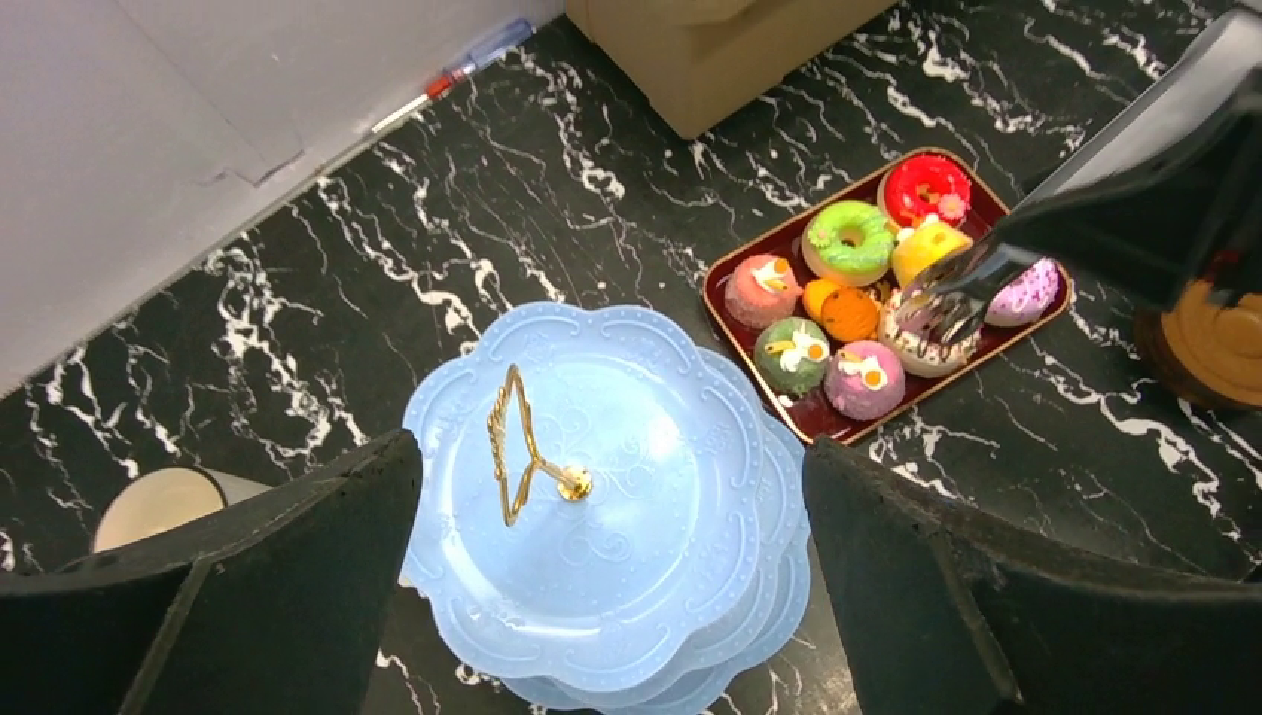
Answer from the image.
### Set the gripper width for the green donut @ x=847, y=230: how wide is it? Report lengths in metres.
around 0.064 metres

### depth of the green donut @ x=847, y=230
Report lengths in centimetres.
around 49.4 centimetres

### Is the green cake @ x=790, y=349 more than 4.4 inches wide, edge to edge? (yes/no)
no

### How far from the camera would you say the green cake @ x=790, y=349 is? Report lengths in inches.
around 17.9 inches

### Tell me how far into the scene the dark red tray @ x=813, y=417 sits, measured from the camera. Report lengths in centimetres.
around 47.2 centimetres

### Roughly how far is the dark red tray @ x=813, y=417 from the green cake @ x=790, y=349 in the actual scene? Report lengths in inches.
around 2.2 inches

